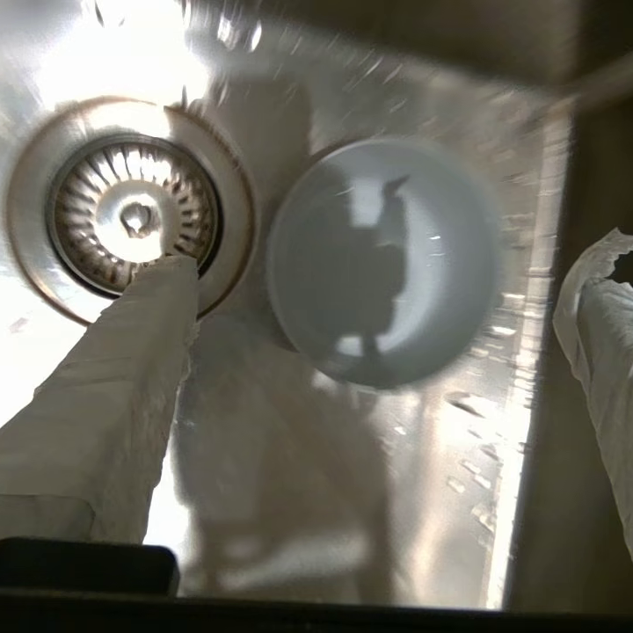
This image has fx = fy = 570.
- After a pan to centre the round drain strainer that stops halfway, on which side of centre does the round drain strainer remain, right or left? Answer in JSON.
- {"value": "left"}
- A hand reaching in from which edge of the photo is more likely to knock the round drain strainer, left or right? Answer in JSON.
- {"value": "left"}
